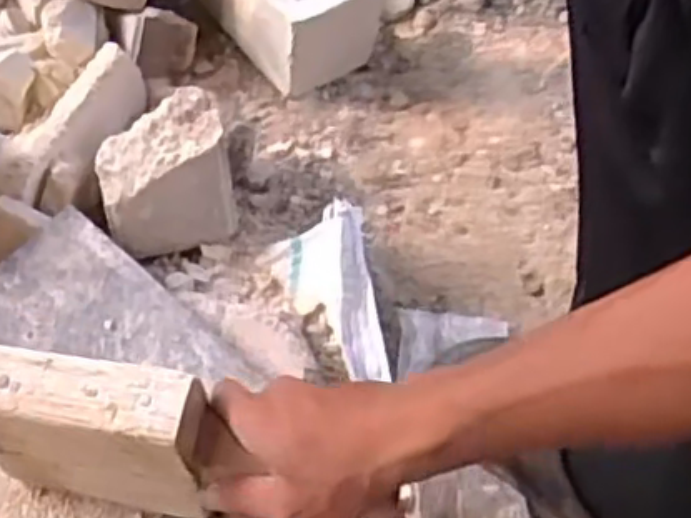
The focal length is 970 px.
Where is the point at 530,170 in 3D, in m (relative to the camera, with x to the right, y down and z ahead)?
(0.156, -0.077, 0.868)

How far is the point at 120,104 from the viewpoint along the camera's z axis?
0.812 metres

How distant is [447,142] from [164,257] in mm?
279

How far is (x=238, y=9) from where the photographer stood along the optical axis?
89.9 centimetres

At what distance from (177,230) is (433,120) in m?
0.266

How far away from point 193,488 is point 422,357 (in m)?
0.230

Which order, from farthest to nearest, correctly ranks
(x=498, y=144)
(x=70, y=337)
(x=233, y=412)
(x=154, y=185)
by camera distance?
(x=498, y=144), (x=154, y=185), (x=70, y=337), (x=233, y=412)

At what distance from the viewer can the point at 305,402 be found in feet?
1.769

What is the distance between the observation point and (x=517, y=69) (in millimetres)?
930

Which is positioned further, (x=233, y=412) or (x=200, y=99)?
(x=200, y=99)

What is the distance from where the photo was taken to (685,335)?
0.424 metres

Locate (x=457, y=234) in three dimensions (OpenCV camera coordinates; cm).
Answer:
(9.0, -2.2, 83.7)

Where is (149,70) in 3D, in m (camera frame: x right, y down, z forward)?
(-0.185, -0.178, 0.892)

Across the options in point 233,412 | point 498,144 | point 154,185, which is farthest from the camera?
point 498,144

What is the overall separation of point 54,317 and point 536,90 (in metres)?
0.487

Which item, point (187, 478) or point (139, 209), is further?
point (139, 209)

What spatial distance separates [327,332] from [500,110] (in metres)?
0.281

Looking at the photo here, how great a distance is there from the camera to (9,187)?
2.467 ft

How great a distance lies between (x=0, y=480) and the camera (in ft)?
2.061

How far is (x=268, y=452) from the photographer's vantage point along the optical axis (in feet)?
1.764

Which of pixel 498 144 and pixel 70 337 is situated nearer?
pixel 70 337

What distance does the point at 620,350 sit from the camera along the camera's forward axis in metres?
0.440

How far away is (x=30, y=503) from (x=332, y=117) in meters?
0.448
